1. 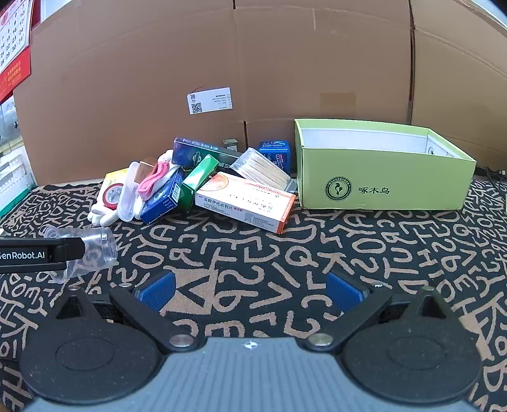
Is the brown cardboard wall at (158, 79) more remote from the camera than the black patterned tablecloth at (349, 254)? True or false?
true
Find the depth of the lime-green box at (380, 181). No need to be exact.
around 27 cm
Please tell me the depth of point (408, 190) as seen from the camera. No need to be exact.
around 27 cm
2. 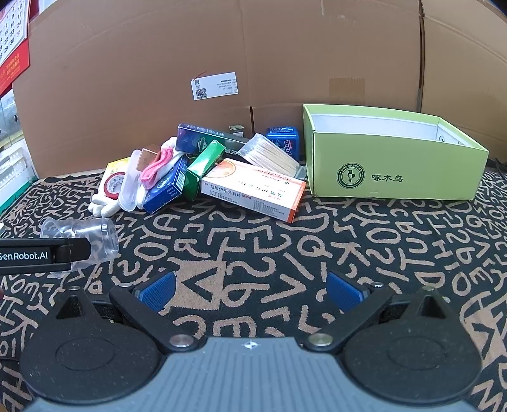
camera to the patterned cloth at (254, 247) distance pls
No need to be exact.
around 23 cm
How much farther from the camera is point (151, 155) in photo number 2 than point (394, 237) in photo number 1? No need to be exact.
5 cm
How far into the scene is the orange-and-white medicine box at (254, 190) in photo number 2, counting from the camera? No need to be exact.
around 27 cm
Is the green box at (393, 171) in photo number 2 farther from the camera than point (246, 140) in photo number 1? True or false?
false
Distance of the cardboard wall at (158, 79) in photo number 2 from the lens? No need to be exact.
around 36 cm
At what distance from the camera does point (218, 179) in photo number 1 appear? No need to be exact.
around 31 cm
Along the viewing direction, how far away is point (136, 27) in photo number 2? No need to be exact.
around 29 cm
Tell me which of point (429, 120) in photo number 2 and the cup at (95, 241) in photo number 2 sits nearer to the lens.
the cup at (95, 241) in photo number 2
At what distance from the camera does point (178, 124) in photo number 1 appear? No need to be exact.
around 42 cm
